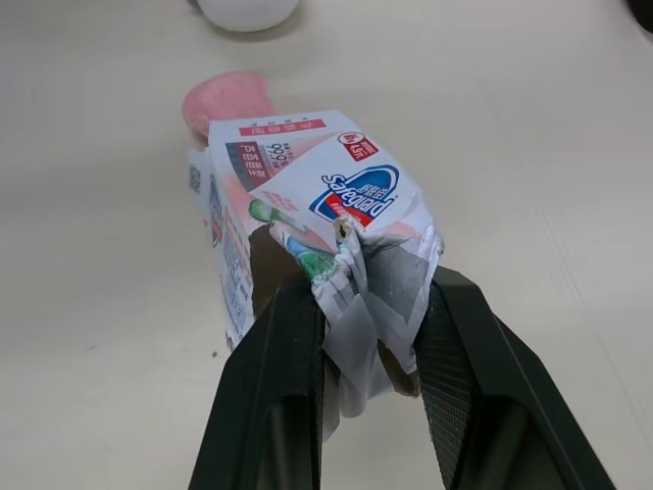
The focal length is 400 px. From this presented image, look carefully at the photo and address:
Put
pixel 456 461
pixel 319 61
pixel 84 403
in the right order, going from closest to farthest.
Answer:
pixel 456 461 → pixel 84 403 → pixel 319 61

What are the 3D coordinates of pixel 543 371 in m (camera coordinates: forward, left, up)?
(0.061, -0.033, -0.019)

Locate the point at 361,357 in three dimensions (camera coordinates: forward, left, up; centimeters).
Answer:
(8.2, -0.7, -2.3)

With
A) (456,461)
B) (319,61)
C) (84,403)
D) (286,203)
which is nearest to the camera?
(456,461)

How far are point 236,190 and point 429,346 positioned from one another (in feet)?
0.223

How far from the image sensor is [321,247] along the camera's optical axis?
0.079m

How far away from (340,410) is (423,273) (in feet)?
0.134

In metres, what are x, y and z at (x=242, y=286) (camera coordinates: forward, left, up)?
(0.108, 0.023, -0.011)

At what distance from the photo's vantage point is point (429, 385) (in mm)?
74

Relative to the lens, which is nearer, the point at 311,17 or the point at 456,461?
the point at 456,461

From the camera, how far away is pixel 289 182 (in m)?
0.107

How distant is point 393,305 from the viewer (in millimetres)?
79

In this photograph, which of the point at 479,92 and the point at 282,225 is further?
the point at 479,92

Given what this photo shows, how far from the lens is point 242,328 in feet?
0.377

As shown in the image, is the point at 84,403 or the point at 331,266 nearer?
the point at 331,266

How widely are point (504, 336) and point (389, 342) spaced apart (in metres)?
0.025

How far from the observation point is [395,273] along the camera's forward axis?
0.251 ft

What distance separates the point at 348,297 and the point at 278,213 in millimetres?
31

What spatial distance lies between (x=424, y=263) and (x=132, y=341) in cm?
14.3

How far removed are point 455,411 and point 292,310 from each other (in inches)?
1.24

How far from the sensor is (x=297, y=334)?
0.064 meters

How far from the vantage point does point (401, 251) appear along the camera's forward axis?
0.075 metres

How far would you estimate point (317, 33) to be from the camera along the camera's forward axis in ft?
0.861
